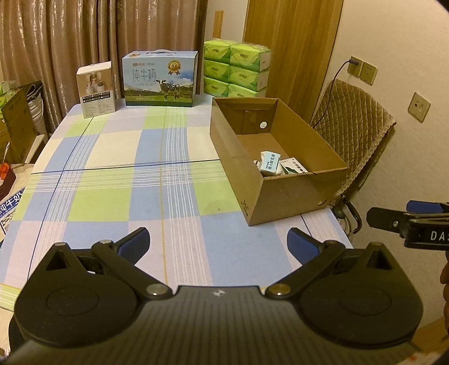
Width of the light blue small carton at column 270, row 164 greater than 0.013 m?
yep
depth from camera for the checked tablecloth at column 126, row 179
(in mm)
480 mm
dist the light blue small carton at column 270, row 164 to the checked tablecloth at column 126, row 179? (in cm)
34.3 cm
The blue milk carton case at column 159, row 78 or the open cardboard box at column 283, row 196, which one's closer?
the open cardboard box
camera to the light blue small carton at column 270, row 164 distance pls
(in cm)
33.7 cm
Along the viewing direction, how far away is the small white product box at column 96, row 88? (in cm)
61.7 cm
